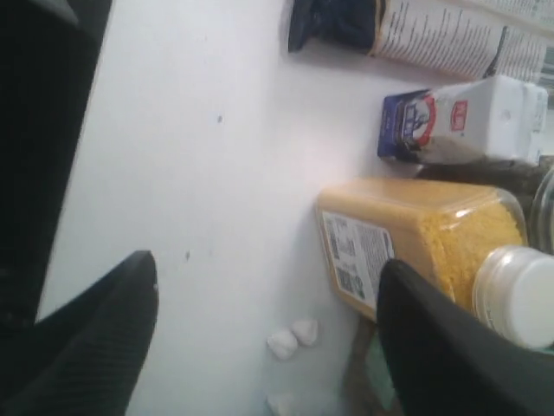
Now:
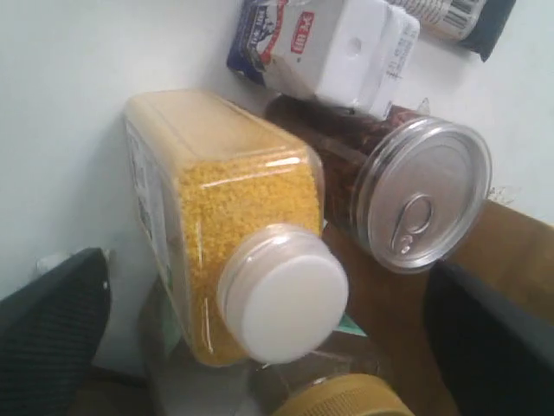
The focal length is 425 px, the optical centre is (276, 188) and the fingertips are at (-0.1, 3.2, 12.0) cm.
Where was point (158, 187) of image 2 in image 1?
[386, 245]
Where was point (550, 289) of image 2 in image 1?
out of view
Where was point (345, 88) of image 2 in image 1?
[505, 147]
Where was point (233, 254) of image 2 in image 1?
[476, 274]
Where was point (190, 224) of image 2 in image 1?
[438, 258]
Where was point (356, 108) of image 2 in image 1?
[515, 160]
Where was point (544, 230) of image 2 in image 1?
out of view
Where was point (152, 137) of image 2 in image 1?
[372, 210]
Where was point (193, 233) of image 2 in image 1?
[442, 264]
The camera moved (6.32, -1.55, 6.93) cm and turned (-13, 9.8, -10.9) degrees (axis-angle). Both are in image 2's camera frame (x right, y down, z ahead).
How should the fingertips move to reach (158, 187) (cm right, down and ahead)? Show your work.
Same point in image 1: (386, 245)
Lens distortion: small
With the camera's turn undone = (386, 245) rotated by (13, -9.8, 10.9) degrees = (307, 161)
Shift in x = 307 - 158 = 149 px
Pixels from centre = 307 - 276 = 31 px
Depth = (focal length * move right - pixels from centre * move ahead) / shift = (425 * 6.32 - 31 * 6.93) / 149 = (2686 - 214.83) / 149 = 2471.17 / 149 = 16.6 cm
Right of the camera = (x - centre x) * depth / focal length = (158 - 276) * 16.6 / 425 = -4.6 cm
Down from the camera = (y - centre y) * depth / focal length = (187 - 188) * 16.6 / 425 = 0.0 cm
Offset = (right, down, depth) - fingertips = (-4.6, 0.0, 16.6) - (-0.1, 3.2, 12.0) = (-4.5, -3.2, 4.6) cm
Would the fingertips close on that exact spot? no
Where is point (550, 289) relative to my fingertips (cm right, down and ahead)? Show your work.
Same point in image 1: out of view, so can't triangulate
Depth ~ 22.2 cm
Right of the camera ~ 14.1 cm
Down from the camera ~ 5.2 cm
Offset = (right, down, depth) - fingertips = (14.1, 5.2, 22.2) - (-0.1, 3.2, 12.0) = (14.2, 2.0, 10.2) cm
Would the fingertips close on that exact spot? no
